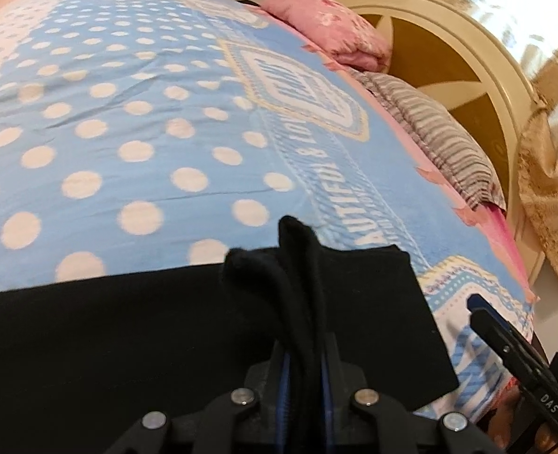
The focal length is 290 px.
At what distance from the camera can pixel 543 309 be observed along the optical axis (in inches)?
27.67

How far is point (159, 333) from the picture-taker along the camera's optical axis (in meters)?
0.14

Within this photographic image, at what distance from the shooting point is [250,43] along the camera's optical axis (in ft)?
1.87

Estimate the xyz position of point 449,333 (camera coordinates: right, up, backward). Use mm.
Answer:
(177, -106, -245)

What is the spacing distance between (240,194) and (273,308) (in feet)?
0.52

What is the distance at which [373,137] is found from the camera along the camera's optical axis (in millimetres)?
533

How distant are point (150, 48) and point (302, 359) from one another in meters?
0.46

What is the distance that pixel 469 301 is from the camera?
0.22 metres

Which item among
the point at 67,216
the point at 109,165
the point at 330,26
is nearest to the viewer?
the point at 67,216

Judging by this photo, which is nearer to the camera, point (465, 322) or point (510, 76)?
point (465, 322)

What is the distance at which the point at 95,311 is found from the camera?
0.12 m

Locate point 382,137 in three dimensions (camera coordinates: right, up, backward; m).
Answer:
(0.213, 0.195, -0.561)

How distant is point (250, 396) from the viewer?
0.07m

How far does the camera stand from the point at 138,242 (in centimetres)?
17.2

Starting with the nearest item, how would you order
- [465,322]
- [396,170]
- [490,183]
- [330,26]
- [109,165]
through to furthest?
[109,165], [465,322], [396,170], [490,183], [330,26]

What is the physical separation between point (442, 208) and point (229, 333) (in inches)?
17.18

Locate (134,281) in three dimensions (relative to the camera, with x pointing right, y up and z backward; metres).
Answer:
(-0.081, -0.027, -0.143)

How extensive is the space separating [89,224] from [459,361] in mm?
344

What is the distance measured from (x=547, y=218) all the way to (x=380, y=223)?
2.725 feet

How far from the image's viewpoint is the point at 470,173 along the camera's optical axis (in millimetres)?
617

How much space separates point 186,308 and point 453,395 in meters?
0.25

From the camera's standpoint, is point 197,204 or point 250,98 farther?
point 250,98

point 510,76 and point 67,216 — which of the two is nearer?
point 67,216
